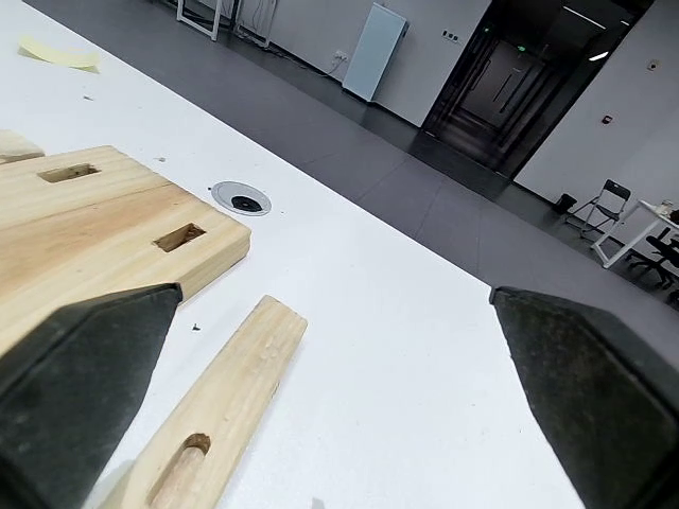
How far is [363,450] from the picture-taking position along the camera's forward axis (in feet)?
0.602

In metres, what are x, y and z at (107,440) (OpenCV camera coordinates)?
(-0.047, 0.034, 0.066)

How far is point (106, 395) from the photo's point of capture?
66 mm

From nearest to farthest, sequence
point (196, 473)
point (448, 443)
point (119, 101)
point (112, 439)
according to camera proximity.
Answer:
point (112, 439)
point (196, 473)
point (448, 443)
point (119, 101)

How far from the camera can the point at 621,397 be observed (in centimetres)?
5.3

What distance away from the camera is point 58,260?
0.164 m

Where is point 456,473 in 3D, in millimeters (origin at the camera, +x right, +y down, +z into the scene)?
(72, 122, 196)

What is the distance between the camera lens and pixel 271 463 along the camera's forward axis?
0.521ft

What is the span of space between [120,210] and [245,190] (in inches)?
5.68

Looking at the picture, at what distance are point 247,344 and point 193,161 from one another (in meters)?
0.246

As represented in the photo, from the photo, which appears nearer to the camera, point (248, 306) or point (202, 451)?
point (202, 451)

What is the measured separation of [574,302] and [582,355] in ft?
0.046

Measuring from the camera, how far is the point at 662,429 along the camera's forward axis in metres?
0.045

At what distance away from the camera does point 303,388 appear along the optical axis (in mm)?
196

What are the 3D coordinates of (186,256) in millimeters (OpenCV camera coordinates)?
(-94, -10, 200)

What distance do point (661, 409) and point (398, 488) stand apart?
163mm

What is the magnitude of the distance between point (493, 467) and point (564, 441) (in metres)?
0.179

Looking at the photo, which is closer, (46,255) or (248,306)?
(46,255)

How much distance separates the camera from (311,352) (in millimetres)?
217

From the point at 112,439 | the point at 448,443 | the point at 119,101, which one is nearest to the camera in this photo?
the point at 112,439

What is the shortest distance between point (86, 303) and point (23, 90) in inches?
16.06

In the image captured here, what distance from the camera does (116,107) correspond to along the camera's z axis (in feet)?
1.178

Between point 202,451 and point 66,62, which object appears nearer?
point 202,451
